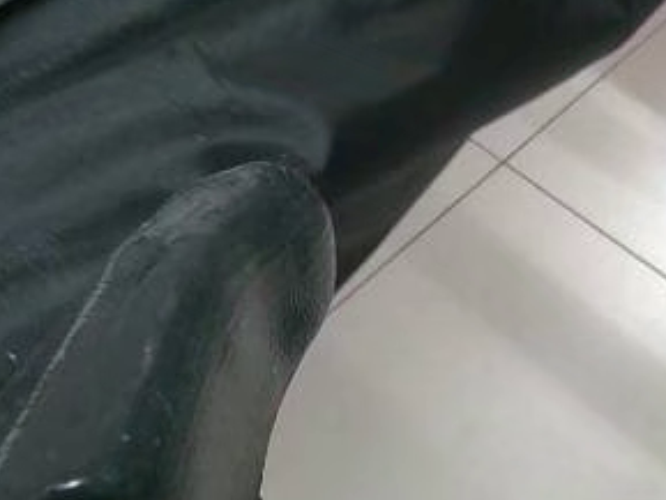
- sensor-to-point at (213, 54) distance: 15.0 centimeters
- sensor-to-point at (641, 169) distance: 91.5 centimeters
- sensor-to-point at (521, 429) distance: 85.6 centimeters
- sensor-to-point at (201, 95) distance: 14.7 centimeters
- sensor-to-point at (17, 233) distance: 13.2 centimeters
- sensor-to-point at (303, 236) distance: 9.3 centimeters
